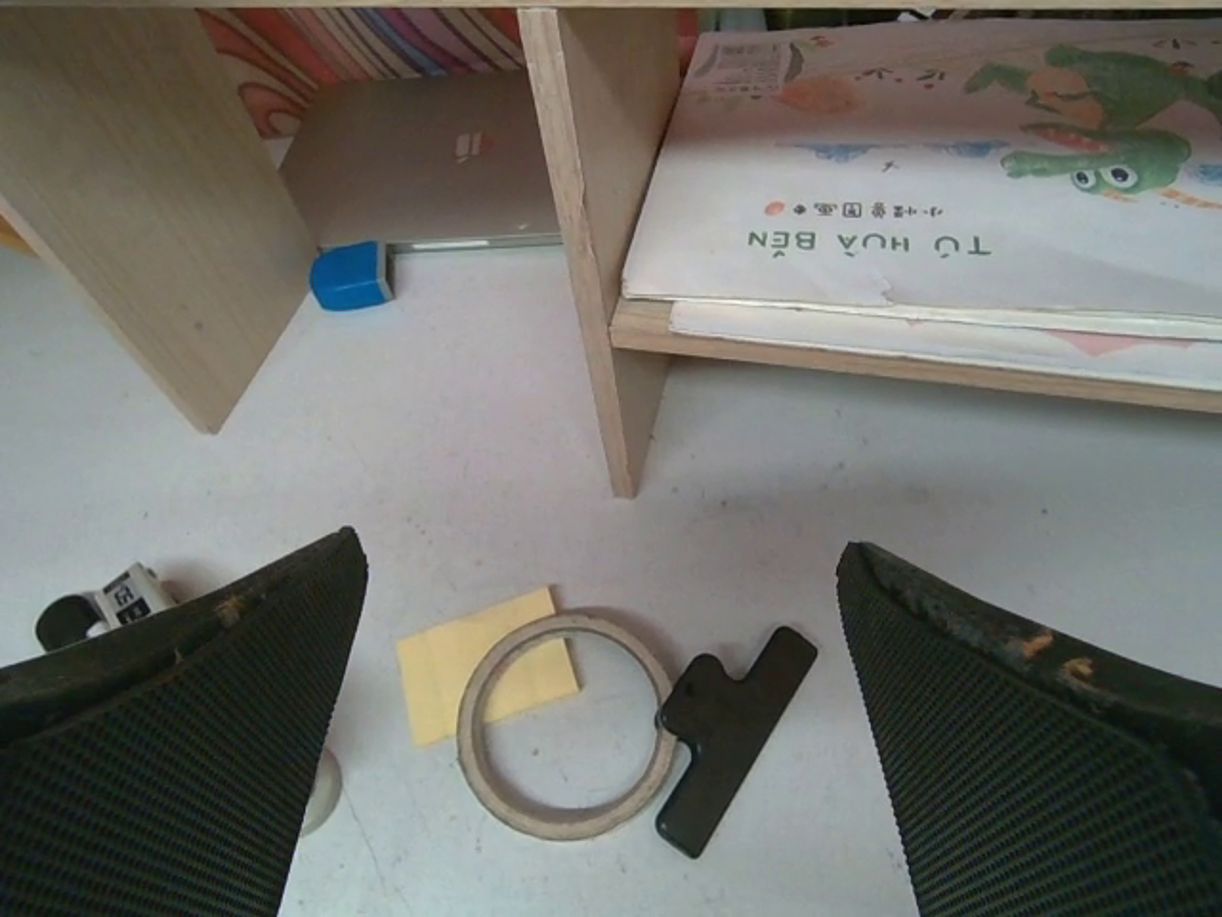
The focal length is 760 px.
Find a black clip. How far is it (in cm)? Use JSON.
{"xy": [722, 717], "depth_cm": 30.9}
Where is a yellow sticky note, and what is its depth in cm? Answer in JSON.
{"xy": [440, 658], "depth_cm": 34.7}
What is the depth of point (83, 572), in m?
0.397
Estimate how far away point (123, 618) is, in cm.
33.3
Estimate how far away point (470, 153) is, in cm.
55.6
